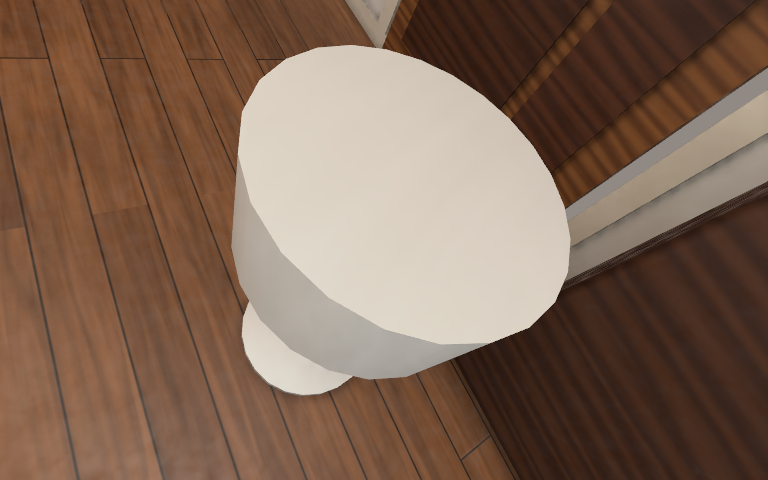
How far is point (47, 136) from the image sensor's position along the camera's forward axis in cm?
100.4

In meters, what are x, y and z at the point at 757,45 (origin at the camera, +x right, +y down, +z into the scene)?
(0.802, -0.418, 0.773)

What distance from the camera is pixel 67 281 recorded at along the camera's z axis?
86.0 cm

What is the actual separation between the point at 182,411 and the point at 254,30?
58.27 inches

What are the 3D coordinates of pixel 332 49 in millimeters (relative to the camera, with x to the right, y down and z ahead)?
(-70, -259, 489)

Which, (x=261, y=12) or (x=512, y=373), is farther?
(x=261, y=12)

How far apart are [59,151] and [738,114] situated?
1.731 meters

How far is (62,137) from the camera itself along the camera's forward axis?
1019mm

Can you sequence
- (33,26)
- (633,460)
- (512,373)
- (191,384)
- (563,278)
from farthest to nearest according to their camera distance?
(33,26) → (512,373) → (191,384) → (633,460) → (563,278)

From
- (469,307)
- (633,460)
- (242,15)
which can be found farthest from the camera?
(242,15)

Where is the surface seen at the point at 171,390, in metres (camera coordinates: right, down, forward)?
(-0.492, 0.349, 0.834)

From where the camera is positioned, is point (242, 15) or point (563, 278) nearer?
point (563, 278)

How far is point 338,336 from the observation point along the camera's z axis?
376mm

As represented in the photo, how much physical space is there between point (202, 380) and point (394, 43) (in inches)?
61.92

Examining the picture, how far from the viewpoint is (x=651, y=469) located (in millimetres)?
705

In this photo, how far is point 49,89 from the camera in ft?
3.517

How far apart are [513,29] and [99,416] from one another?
5.046ft

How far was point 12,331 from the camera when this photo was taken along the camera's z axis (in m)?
0.779

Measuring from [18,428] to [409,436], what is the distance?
85.4 centimetres

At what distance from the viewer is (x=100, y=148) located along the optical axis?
1044 millimetres

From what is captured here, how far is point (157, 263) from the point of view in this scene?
0.954 metres

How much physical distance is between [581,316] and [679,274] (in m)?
0.202

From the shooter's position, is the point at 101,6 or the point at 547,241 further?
the point at 101,6
